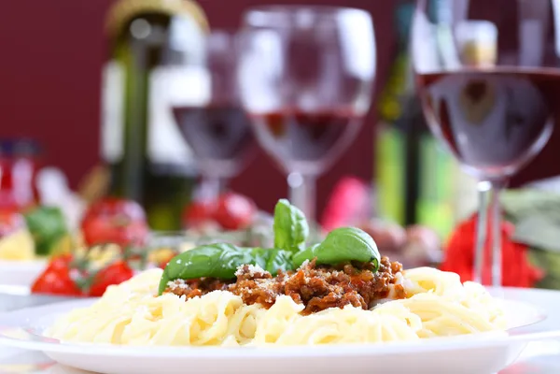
* **real length of the ground meat sauce at (305, 285):** 10 centimeters
* **the red wine in glass at (492, 114) aperture needed:** 7 centimeters
* **width of the wine glass at (306, 86) in scene:** 9 centimeters
* **distance between the wine glass at (306, 86) and the red wine in glass at (492, 114):** 23 centimeters
* **the red wine in glass at (492, 114)/the ground meat sauce at (305, 285) farther from lens:** the red wine in glass
* **viewer distance to the green basil sprig at (276, 255):** 70 centimeters
* **deeper of the wine glass at (306, 86) and the red pepper:** the wine glass
